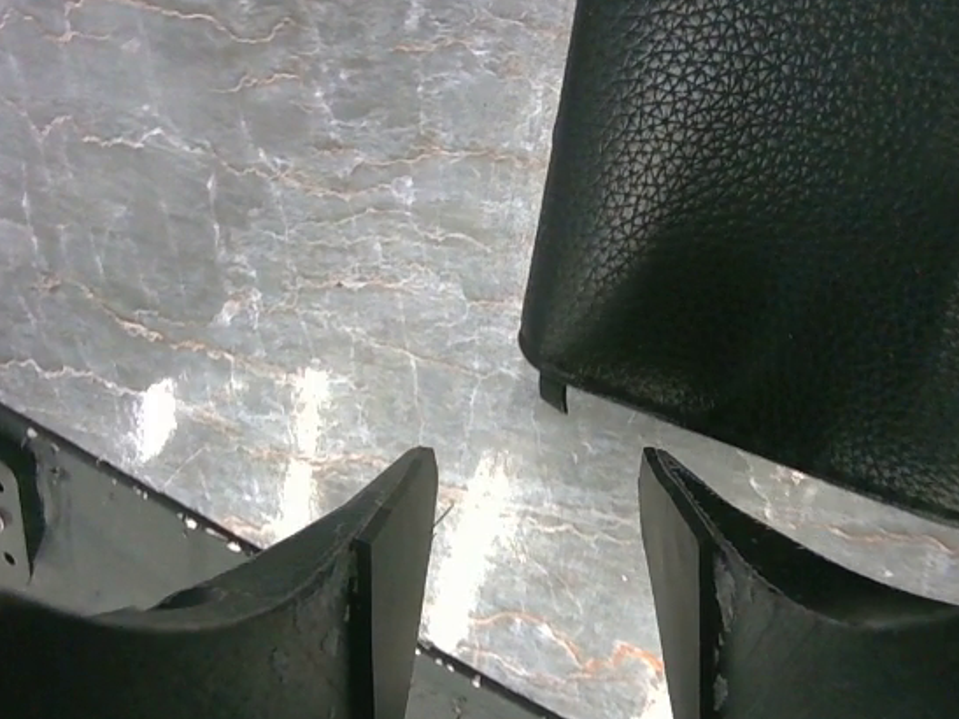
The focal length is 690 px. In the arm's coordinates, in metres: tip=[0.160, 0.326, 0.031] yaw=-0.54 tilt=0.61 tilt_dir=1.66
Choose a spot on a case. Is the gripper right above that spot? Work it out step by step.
Case: pixel (831, 209)
Going straight down, the gripper lands at: (573, 421)
Error right in the picture ≈ 0.051 m
Error up in the picture ≈ 0.057 m
Picture right, in the arm's axes = (cos(yaw), sin(yaw)) = (cos(-0.54), sin(-0.54)) = (0.858, -0.514)
Picture up, in the arm's axes = (-sin(yaw), cos(yaw)) = (0.514, 0.858)
Move = error right × picture right + error up × picture up = 0.051 × (0.858, -0.514) + 0.057 × (0.514, 0.858) = (0.073, 0.023) m
Target = tip + move = (0.160, 0.326) + (0.073, 0.023) = (0.233, 0.349) m
Distance to move = √(0.073² + 0.023²) = 0.077 m
Lined up (within 0.02 m)? 0.077 ≥ 0.02, so no
